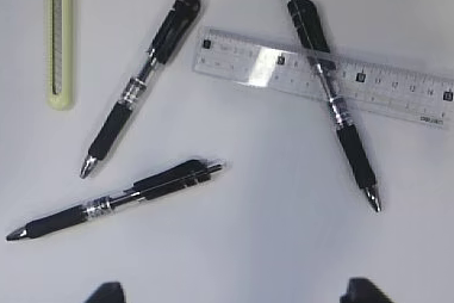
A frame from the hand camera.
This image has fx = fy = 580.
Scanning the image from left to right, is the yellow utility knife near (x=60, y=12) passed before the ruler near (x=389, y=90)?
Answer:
Yes.
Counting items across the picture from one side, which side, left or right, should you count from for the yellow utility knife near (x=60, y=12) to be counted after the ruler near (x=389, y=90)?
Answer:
Right.
